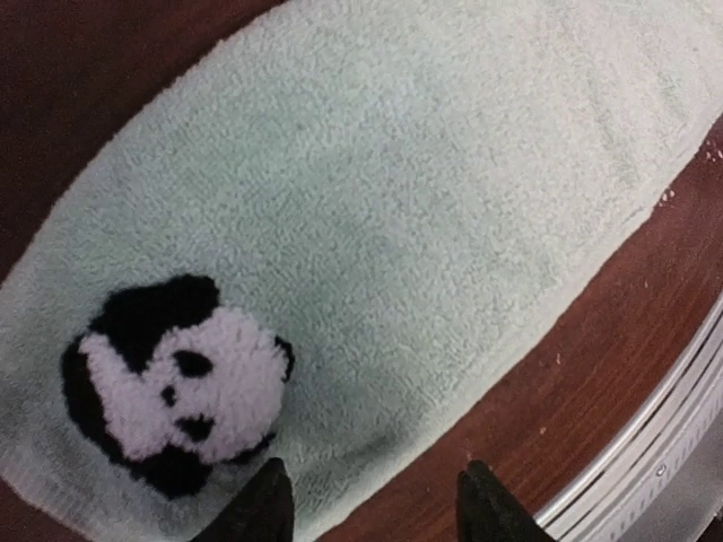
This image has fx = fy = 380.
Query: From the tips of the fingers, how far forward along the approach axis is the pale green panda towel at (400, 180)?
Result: 3.7 cm
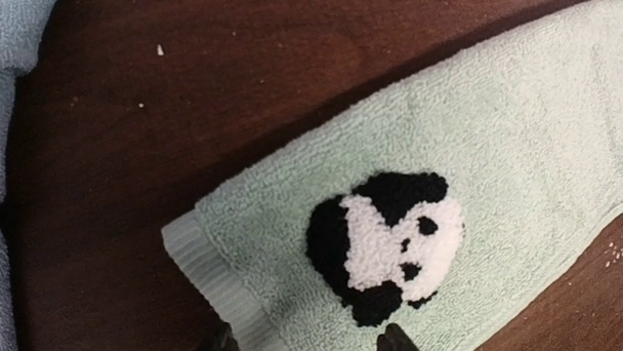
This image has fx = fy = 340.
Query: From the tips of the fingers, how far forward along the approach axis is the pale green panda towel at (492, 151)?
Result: 6.3 cm
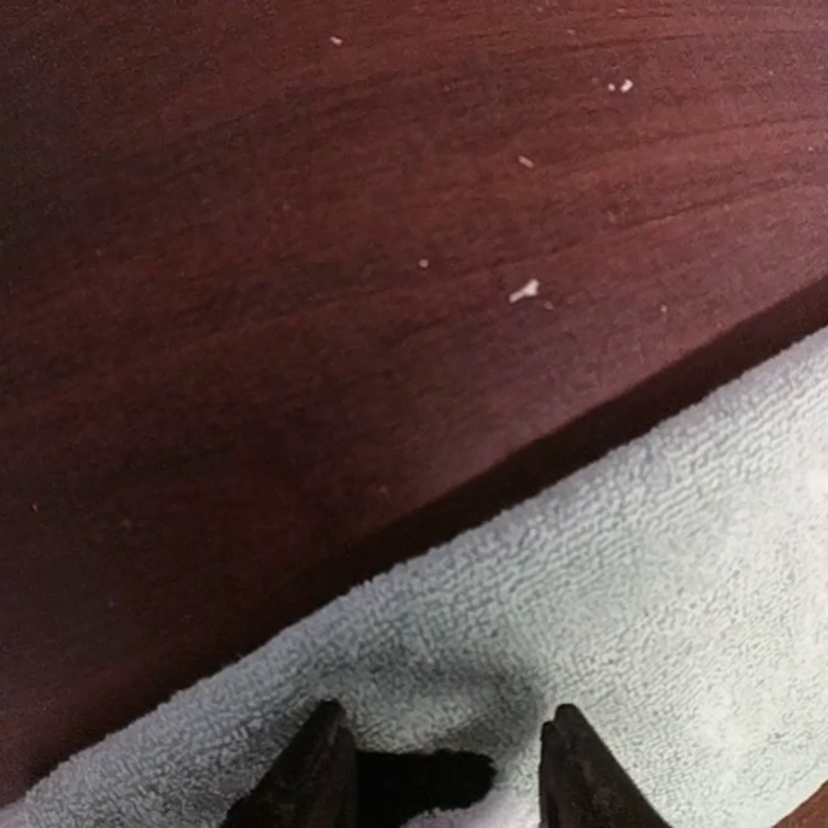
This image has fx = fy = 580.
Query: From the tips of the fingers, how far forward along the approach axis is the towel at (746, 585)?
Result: 1.9 cm
